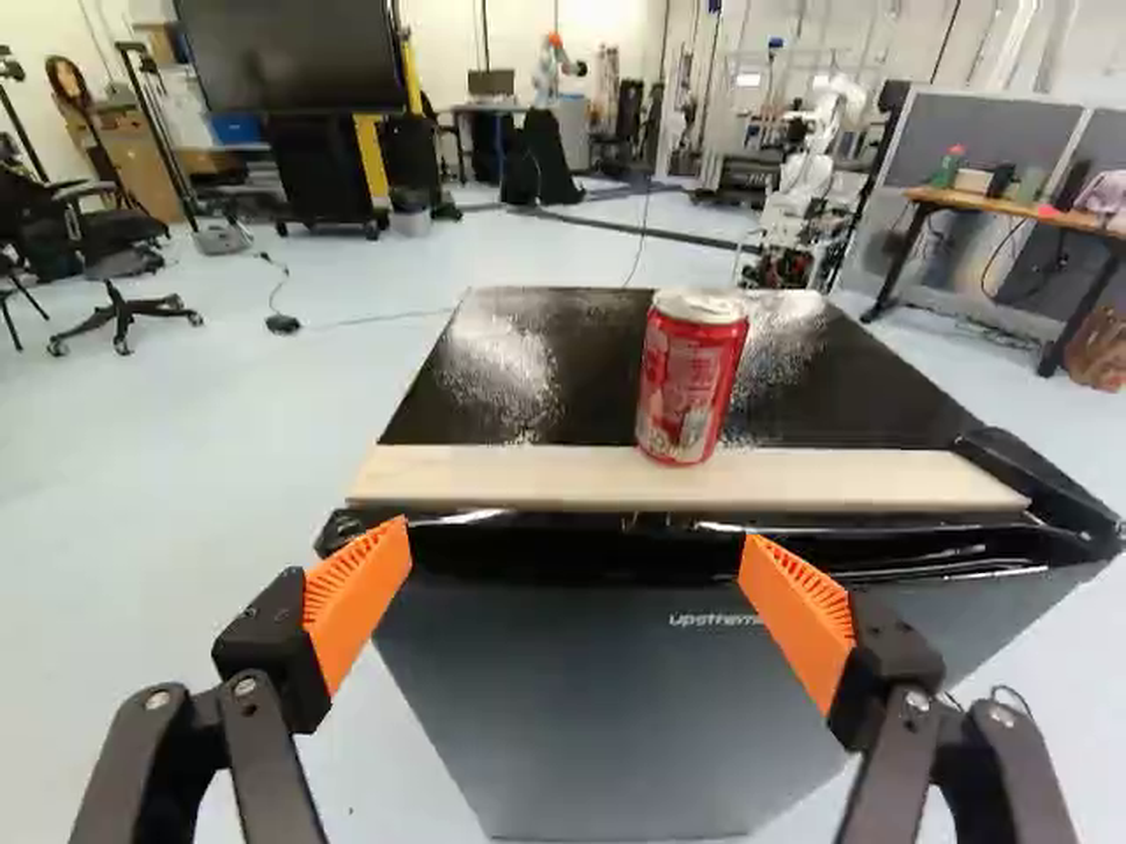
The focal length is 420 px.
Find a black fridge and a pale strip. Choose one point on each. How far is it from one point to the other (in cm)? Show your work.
Black fridge: at (607, 705), depth ≈ 34.6 cm
Pale strip: at (530, 480), depth ≈ 26.8 cm
Offset across the image ≈ 20.0 cm
Depth offset = 34.6 − 26.8 = 7.8 cm
Distance = √(offset across the image² + depth offset²) = √(20.0² + 7.8²) = 21.5 cm
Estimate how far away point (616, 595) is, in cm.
24.5
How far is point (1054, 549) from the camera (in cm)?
24.9
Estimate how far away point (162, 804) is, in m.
0.08
